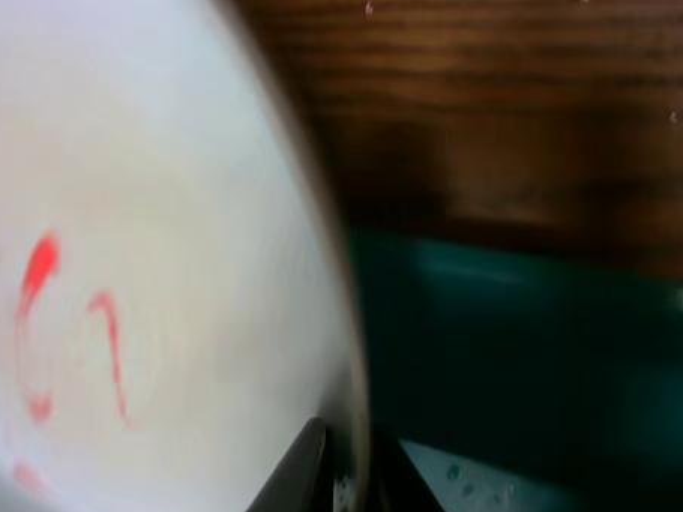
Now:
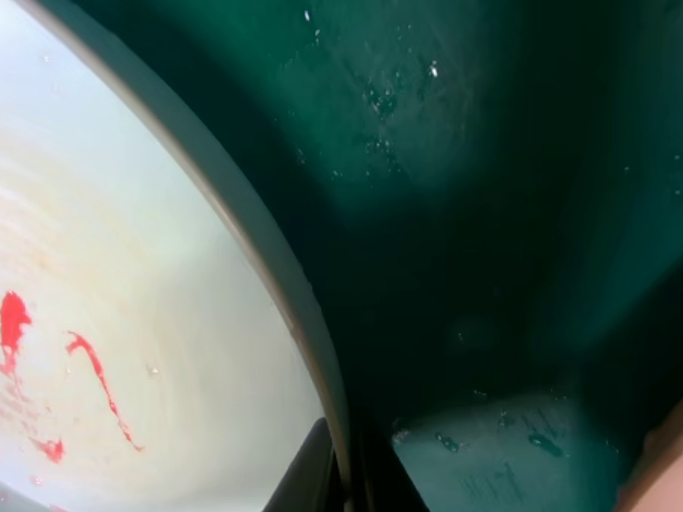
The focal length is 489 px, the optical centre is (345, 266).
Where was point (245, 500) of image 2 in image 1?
out of view
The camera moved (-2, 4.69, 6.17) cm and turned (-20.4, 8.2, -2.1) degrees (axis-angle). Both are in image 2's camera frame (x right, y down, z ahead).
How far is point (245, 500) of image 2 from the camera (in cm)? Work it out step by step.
Same point in image 1: out of view, so can't triangulate
Estimated depth ≈ 11.8 cm
